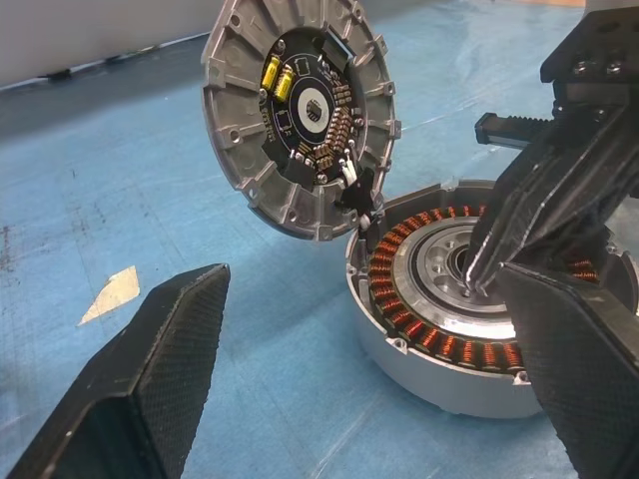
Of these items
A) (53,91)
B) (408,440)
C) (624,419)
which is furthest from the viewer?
(53,91)

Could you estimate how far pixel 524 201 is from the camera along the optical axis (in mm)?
120

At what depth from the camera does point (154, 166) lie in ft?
0.984

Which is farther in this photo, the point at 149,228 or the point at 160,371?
the point at 149,228

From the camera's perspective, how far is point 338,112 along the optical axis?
126 mm

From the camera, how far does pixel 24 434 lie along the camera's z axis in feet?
0.480

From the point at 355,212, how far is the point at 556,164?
0.210ft

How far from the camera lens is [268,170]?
111mm

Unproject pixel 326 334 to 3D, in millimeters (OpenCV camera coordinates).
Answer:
(3, 38, 165)

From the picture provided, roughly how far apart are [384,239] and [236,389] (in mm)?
81

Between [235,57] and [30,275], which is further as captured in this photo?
[30,275]

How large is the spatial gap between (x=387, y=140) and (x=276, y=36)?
52 mm

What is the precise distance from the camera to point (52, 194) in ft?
0.938

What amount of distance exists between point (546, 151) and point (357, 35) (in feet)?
0.234

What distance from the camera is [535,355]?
8.4 cm

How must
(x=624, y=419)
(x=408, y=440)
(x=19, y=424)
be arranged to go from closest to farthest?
1. (x=624, y=419)
2. (x=408, y=440)
3. (x=19, y=424)

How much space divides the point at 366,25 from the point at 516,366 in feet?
0.375

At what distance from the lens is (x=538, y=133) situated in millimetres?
142

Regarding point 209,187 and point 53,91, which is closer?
point 209,187

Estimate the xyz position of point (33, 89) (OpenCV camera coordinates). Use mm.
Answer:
(-367, -197, 491)

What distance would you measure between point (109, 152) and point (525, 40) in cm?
44.3

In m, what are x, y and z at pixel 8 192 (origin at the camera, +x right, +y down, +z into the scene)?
(-0.240, -0.040, 0.297)

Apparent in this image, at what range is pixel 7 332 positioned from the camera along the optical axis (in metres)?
0.187
